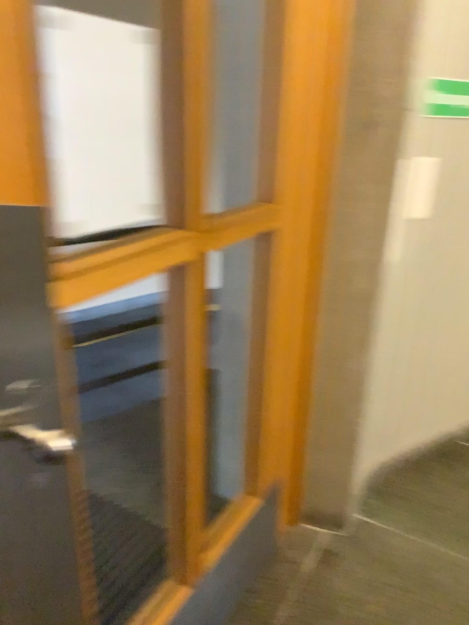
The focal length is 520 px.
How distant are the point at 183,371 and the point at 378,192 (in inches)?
31.0

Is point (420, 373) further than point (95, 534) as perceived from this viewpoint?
Yes

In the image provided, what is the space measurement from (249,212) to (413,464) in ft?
5.31

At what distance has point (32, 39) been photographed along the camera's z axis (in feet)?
2.12

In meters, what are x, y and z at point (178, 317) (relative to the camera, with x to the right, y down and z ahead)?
(-0.11, 0.02, 1.04)

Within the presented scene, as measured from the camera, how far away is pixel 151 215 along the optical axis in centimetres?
94

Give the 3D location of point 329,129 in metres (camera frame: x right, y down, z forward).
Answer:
(0.27, -0.49, 1.44)

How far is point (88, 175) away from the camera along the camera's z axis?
2.58ft

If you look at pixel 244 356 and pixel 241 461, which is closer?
pixel 244 356

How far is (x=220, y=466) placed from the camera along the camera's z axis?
2043mm

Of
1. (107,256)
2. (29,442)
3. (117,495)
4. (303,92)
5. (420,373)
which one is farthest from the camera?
(420,373)

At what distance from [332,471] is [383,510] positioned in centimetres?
37

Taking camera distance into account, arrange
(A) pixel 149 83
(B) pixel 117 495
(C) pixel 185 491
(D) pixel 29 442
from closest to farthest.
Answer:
1. (D) pixel 29 442
2. (A) pixel 149 83
3. (C) pixel 185 491
4. (B) pixel 117 495

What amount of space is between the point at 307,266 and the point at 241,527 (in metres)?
0.80

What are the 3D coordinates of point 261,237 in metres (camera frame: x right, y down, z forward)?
(0.07, -0.17, 1.29)

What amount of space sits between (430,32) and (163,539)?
1897 mm

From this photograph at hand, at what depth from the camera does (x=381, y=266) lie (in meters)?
1.77

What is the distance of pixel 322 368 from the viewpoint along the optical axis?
5.55 feet

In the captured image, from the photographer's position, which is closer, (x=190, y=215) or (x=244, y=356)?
(x=190, y=215)

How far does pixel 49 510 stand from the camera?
0.80 meters

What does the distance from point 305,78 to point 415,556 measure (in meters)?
1.60

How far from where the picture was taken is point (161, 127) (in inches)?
35.8

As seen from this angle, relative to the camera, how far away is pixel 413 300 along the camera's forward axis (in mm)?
2041
